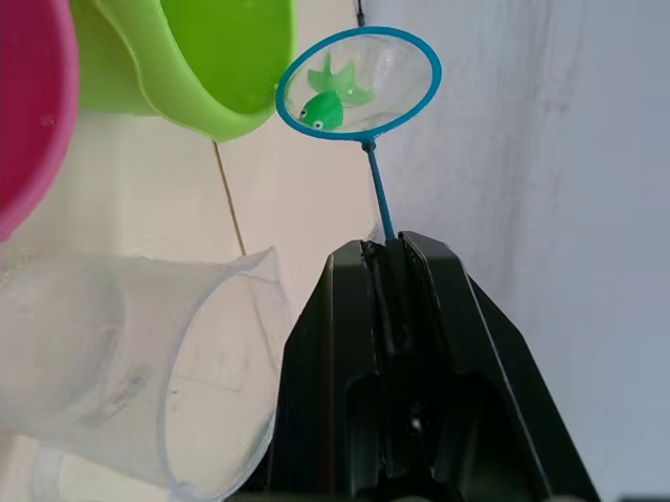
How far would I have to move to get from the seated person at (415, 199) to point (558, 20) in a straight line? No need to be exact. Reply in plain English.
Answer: No seated person in view, so I can't say.
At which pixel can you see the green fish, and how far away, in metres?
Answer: (327, 105), 0.20 m
